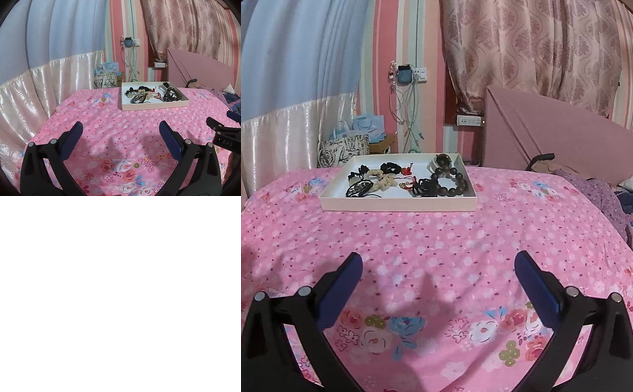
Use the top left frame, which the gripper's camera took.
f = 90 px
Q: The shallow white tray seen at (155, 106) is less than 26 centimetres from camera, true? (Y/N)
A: N
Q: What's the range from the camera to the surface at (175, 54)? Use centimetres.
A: It's 91.8 centimetres away.
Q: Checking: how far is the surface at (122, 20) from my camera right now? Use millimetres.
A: Roughly 859 millimetres.
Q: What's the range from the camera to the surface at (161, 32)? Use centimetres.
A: Maybe 84.9 centimetres.
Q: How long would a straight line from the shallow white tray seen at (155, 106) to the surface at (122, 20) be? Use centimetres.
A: I get 108.0 centimetres.
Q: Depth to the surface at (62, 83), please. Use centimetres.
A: Its depth is about 45.6 centimetres.
